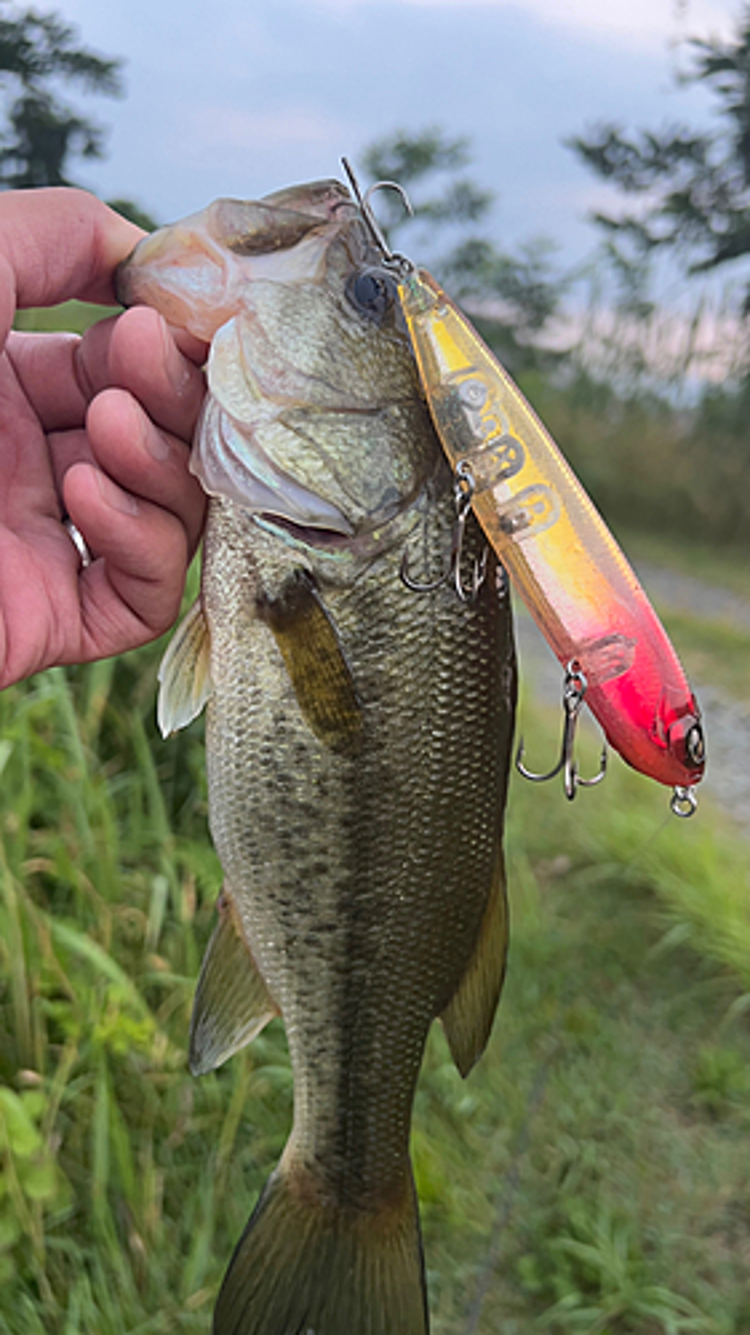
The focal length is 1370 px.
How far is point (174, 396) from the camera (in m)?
0.30
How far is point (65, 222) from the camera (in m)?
0.30
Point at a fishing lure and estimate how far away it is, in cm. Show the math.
Position in the image: (553, 551)
Opposite edges: (350, 177), (692, 807)
Apparent size = sqrt((692 - 350)**2 + (807 - 177)**2) = 717 px
True size ~ 12.7 cm
Depth = focal length * true size / apparent size = 1370 * 12.7 / 717 = 24.3 cm
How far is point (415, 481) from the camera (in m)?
0.28
